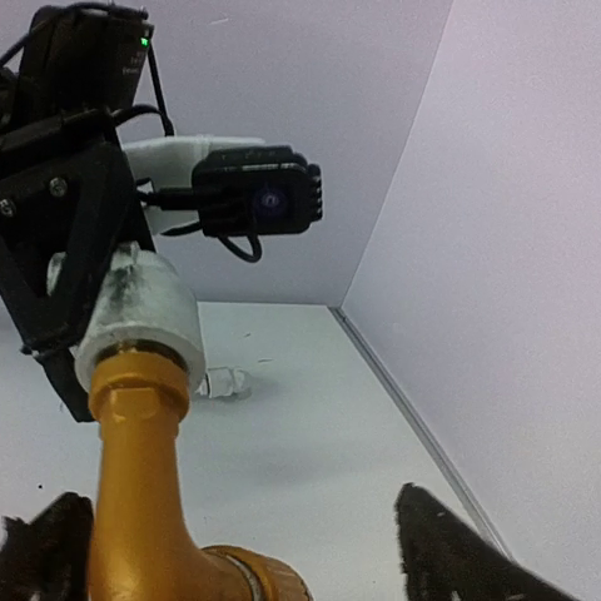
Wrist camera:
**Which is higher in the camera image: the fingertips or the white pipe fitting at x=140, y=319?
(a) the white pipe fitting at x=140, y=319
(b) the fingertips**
(a) the white pipe fitting at x=140, y=319

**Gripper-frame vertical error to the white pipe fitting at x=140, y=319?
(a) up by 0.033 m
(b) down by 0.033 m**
(a) up by 0.033 m

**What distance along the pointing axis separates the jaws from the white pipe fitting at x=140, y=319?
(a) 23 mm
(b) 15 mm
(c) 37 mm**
(c) 37 mm

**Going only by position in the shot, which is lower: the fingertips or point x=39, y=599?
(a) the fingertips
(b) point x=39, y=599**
(b) point x=39, y=599

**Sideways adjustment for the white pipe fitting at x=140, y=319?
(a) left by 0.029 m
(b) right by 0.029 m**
(a) left by 0.029 m

